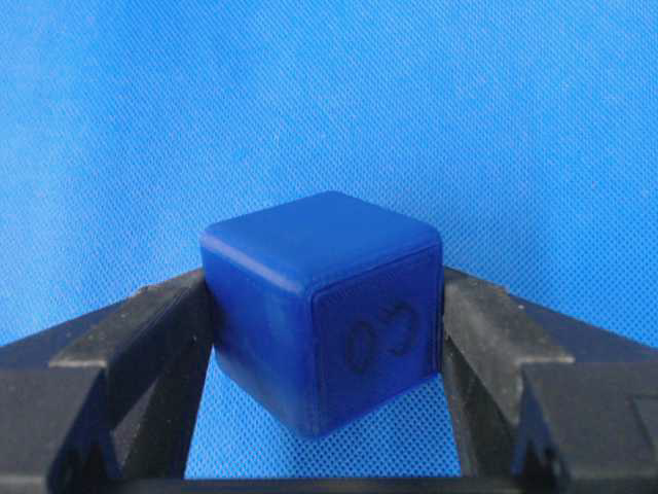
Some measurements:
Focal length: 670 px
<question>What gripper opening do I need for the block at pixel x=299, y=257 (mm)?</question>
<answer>Approx. 47 millimetres.</answer>
